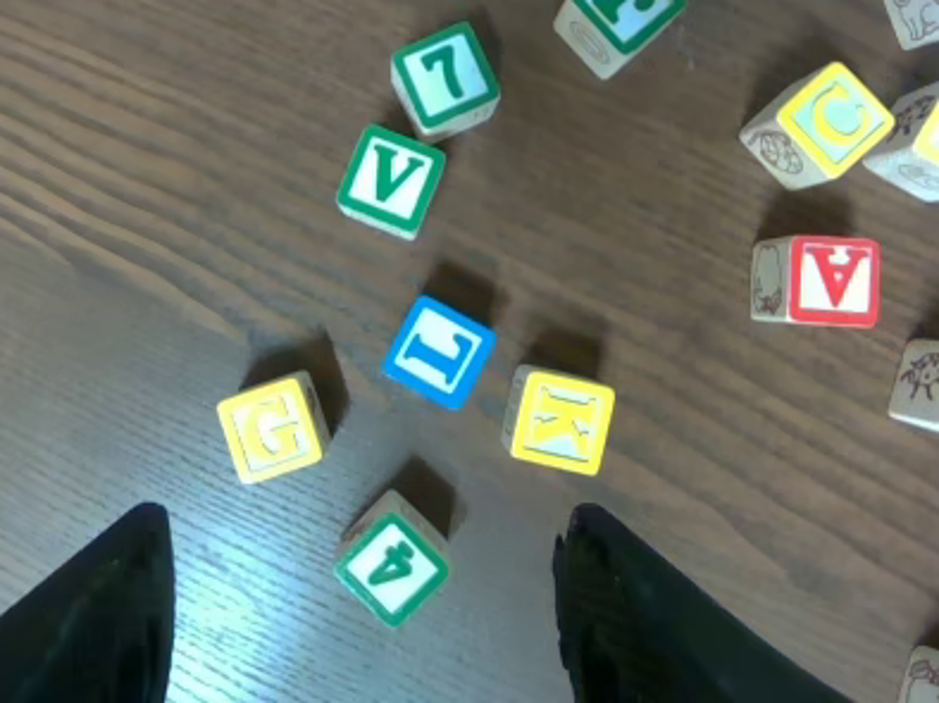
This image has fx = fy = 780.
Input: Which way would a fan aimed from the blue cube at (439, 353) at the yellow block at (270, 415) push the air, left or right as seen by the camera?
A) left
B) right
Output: A
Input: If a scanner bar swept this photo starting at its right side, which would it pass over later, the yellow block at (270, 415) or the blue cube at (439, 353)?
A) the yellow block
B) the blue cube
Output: A
